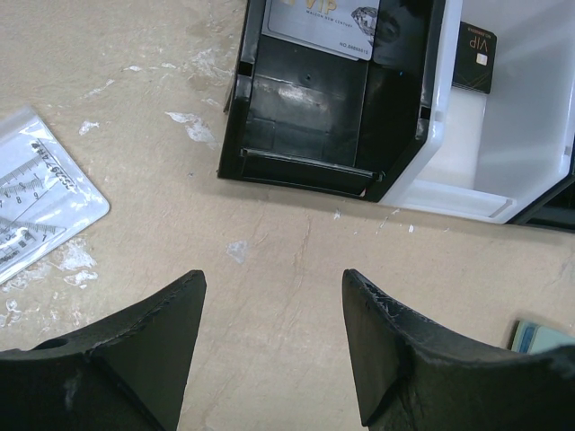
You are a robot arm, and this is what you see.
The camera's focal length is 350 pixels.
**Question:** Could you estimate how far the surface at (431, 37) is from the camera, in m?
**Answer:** 0.216 m

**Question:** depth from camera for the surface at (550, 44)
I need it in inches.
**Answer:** 10.6 in

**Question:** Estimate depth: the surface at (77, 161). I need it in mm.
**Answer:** 235 mm

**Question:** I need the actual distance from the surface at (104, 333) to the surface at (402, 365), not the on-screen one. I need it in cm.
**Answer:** 6.6 cm

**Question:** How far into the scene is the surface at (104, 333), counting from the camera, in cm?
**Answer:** 7.9 cm

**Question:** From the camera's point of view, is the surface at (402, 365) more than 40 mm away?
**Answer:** yes

